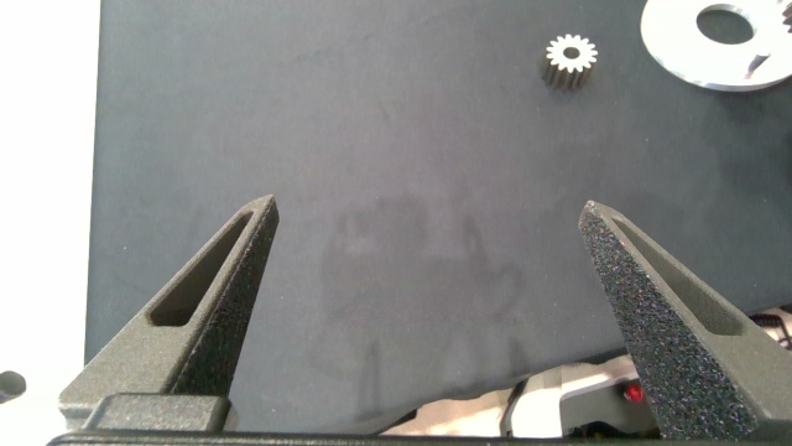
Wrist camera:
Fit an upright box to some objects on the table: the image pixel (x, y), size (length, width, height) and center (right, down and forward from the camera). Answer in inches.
1. small metal gear: [569, 61], [1.6, 1.5, 1.0], [6.1, -5.6, 14.2] in

